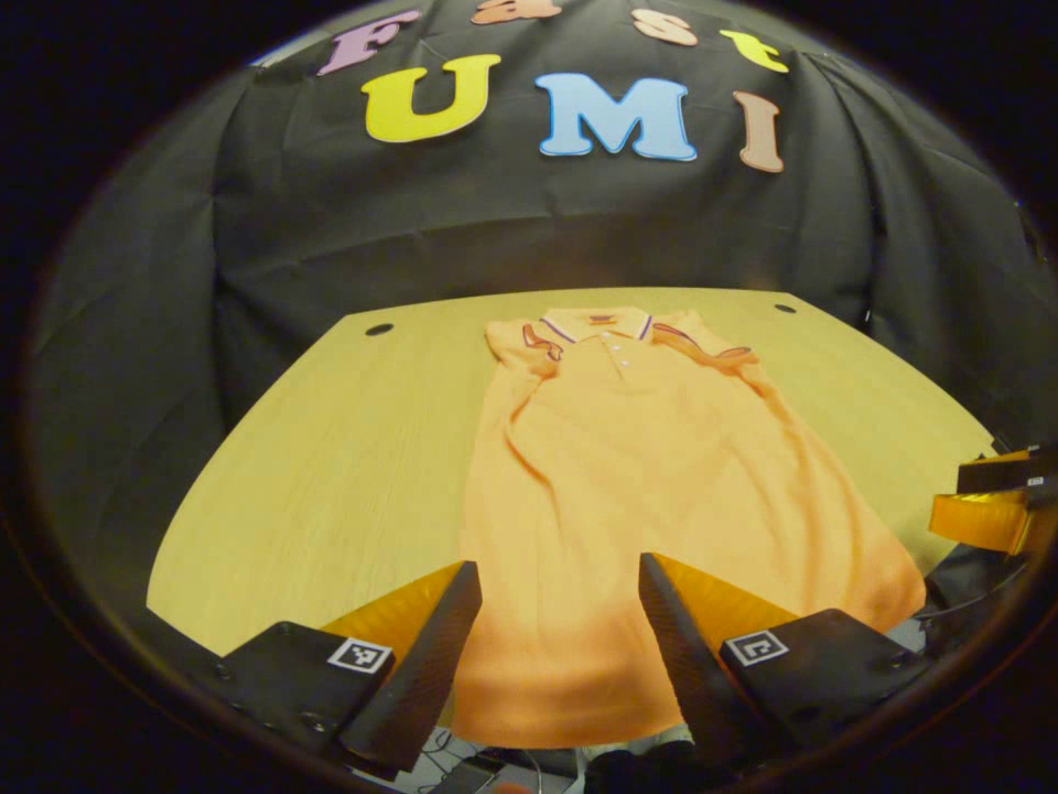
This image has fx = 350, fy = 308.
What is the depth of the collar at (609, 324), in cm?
57.8
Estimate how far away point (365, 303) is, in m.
0.765
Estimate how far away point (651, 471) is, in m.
0.276
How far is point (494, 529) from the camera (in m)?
0.234
